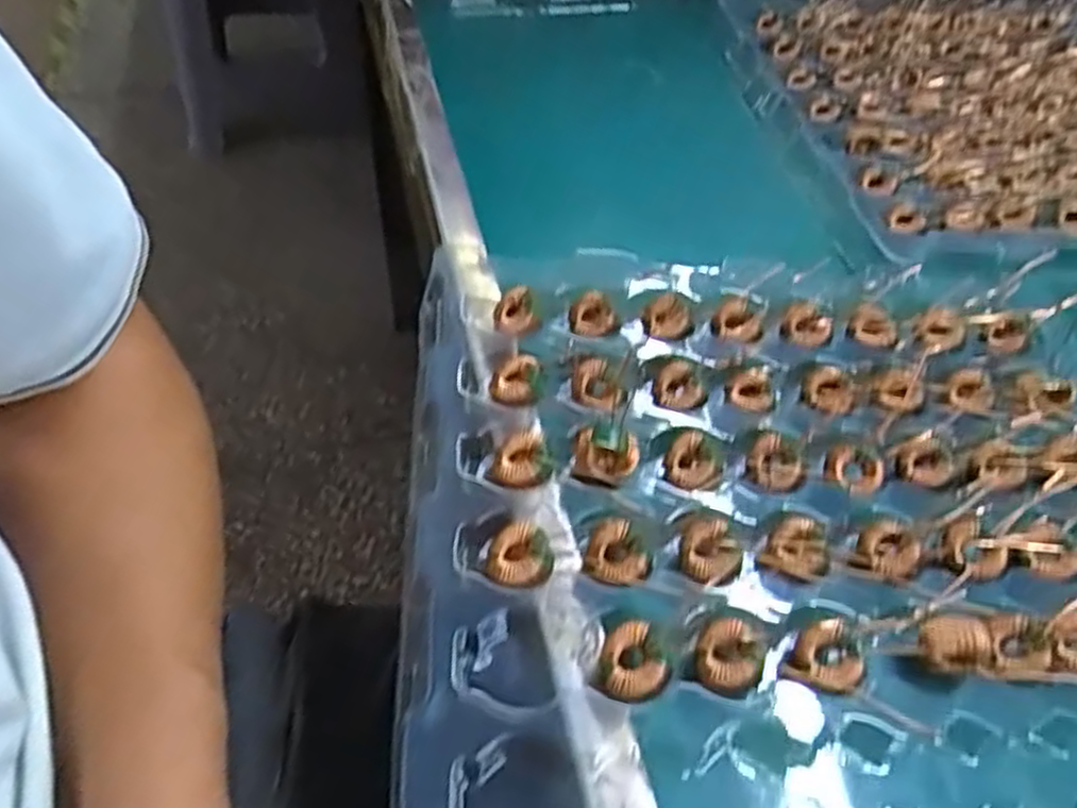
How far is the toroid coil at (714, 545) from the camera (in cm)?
27.3
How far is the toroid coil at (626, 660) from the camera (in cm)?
24.3
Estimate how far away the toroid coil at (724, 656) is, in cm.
24.7
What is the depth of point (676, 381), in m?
0.311
